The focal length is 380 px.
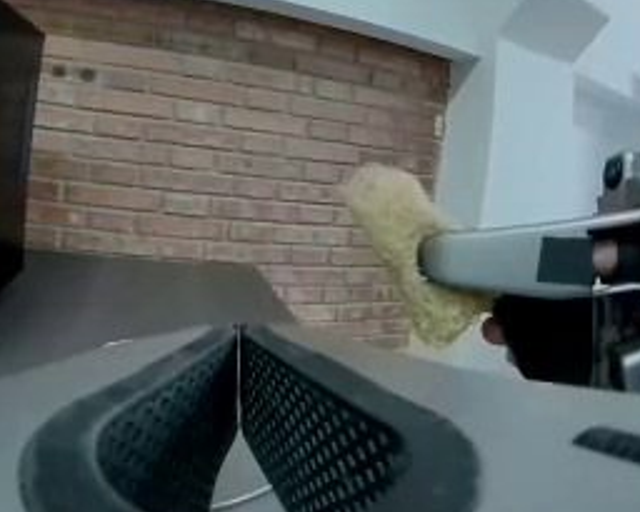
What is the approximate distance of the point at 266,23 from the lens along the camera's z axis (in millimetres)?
846

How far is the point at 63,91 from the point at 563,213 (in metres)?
1.550

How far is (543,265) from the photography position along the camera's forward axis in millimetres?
165

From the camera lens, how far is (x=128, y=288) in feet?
2.365

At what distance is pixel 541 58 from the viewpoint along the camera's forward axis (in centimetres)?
104.8

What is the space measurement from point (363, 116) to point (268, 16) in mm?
394

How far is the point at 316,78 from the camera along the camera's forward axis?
0.951m

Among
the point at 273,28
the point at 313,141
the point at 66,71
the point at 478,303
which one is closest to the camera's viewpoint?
the point at 478,303

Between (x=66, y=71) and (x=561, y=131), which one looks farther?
(x=561, y=131)

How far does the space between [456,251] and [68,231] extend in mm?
908

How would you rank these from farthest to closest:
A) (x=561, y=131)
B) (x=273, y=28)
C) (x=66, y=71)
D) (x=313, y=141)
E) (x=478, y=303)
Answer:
(x=561, y=131), (x=313, y=141), (x=273, y=28), (x=66, y=71), (x=478, y=303)

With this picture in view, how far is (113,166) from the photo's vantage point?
79.9 cm

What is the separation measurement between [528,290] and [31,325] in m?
0.632

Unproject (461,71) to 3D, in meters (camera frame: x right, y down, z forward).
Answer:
(0.472, -0.554, 1.097)

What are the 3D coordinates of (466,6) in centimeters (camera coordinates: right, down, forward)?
(47.1, -69.8, 95.0)

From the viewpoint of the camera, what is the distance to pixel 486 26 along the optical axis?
3.191 ft

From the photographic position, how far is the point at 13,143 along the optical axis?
0.464m

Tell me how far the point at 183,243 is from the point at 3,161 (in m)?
0.520

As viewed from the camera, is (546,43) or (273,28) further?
(546,43)

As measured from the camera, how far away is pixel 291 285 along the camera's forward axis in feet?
3.617

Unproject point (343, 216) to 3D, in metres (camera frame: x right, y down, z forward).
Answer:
(0.070, -0.113, 1.108)

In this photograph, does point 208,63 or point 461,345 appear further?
point 461,345

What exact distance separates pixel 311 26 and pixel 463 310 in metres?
0.951
